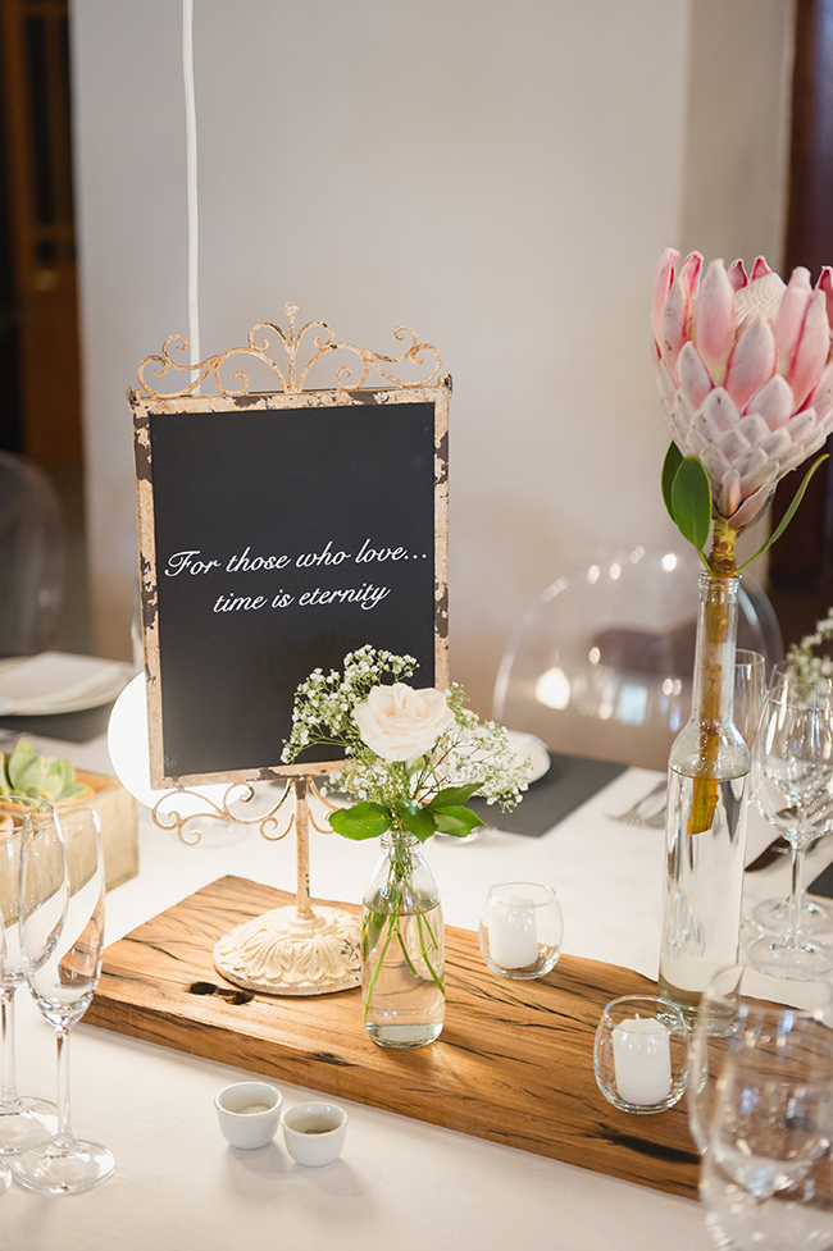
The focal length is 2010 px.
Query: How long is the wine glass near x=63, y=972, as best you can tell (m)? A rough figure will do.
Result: 0.2 metres
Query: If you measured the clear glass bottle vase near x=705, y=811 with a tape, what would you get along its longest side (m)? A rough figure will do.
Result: 0.3 metres
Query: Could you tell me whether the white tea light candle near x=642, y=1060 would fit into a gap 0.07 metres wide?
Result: yep
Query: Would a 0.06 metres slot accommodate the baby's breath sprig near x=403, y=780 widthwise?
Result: nope
